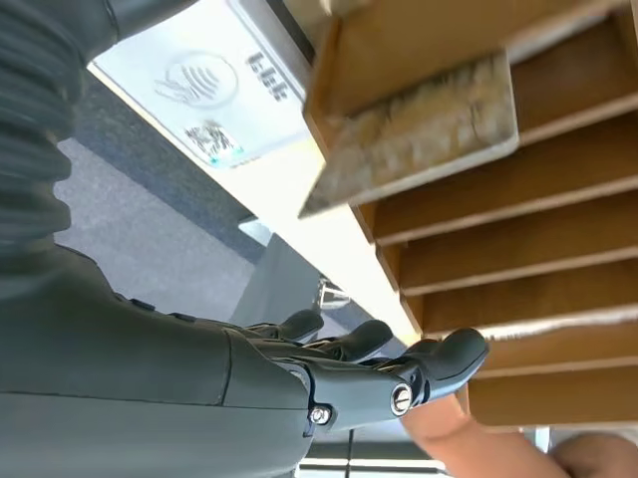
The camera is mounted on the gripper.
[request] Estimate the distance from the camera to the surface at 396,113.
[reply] 12.3 cm
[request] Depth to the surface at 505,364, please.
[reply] 18.0 cm
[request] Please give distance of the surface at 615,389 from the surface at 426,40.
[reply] 16.5 cm
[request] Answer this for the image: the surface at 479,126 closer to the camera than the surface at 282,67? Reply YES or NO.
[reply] YES
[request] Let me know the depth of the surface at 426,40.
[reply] 13.9 cm
